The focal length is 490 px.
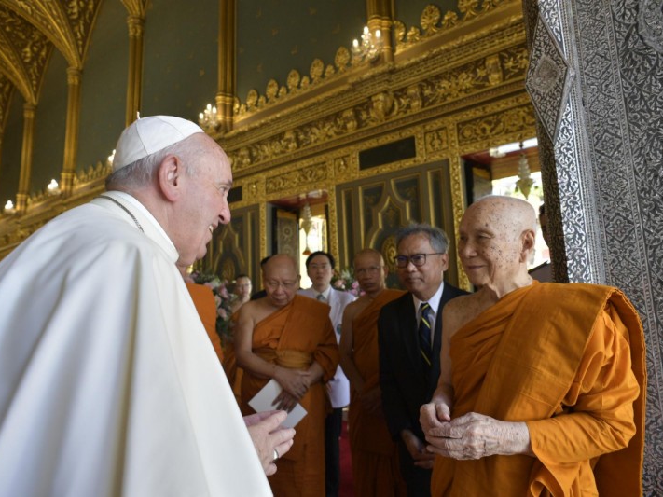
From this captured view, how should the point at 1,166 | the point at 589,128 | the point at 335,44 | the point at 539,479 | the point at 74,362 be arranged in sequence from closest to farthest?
the point at 74,362, the point at 539,479, the point at 589,128, the point at 335,44, the point at 1,166

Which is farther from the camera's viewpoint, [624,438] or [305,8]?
[305,8]

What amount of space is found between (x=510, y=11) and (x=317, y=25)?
3079 mm

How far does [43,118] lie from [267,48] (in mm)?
10406

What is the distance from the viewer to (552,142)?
2.13 m

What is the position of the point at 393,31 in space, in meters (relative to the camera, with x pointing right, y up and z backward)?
(0.83, 2.89, -6.55)

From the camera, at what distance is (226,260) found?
28.4ft

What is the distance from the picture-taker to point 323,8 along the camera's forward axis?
741cm

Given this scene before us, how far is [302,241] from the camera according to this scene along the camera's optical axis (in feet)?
27.9

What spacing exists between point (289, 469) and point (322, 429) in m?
0.33

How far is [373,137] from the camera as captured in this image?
21.8 ft

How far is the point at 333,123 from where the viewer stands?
7.09 metres

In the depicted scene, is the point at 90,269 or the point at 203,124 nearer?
the point at 90,269

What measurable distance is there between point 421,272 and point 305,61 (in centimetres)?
593

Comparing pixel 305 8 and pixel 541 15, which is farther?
pixel 305 8

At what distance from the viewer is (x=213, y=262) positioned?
895 centimetres

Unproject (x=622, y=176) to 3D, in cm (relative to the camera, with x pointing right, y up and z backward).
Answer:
(118, 29, -202)

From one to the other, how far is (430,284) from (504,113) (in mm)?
3566

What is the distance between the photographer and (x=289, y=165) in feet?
25.2

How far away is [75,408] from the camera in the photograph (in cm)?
72

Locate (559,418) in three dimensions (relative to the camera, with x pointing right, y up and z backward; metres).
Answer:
(0.68, -0.50, -1.48)

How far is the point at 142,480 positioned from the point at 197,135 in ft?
3.00

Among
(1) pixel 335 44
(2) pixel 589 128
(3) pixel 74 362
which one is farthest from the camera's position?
(1) pixel 335 44
